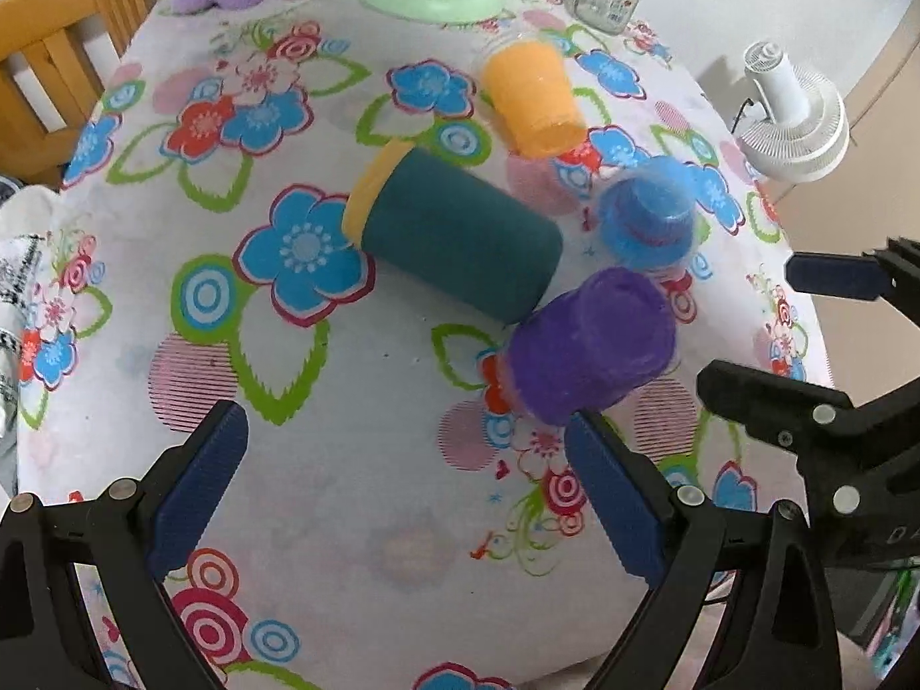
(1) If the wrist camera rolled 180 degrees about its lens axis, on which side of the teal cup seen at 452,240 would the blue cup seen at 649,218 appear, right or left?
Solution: left
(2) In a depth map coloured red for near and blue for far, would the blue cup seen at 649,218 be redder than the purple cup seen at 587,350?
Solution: no
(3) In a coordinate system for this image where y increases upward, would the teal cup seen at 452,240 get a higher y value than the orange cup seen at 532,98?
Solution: no
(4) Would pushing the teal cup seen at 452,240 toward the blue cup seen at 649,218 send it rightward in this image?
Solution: yes
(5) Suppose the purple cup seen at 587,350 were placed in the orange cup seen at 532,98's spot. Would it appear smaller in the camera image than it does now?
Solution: yes
